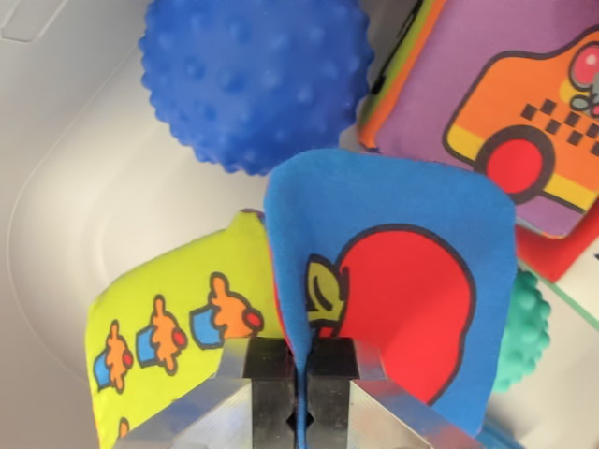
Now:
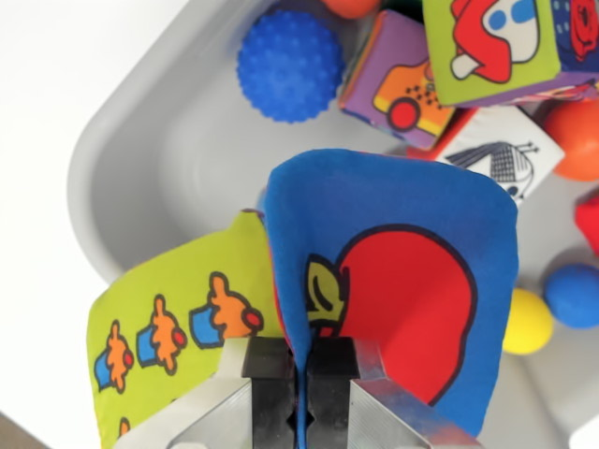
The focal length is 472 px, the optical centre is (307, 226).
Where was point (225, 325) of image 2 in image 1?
moved
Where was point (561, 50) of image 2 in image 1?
out of view
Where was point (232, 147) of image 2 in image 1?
[162, 208]
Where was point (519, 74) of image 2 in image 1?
out of view
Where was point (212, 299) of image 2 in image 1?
moved
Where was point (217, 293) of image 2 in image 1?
moved
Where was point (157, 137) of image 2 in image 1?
[6, 199]
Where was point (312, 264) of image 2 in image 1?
moved
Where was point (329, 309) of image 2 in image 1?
moved
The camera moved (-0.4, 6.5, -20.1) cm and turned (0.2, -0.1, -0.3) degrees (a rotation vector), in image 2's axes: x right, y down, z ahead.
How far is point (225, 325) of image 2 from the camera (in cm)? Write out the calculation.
Match in image 1: it moved, so can't triangulate
Depth by eye ≈ 12.2 cm
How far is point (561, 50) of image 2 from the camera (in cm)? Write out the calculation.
Match in image 1: out of view, so can't triangulate
Depth by eye ≈ 25.5 cm
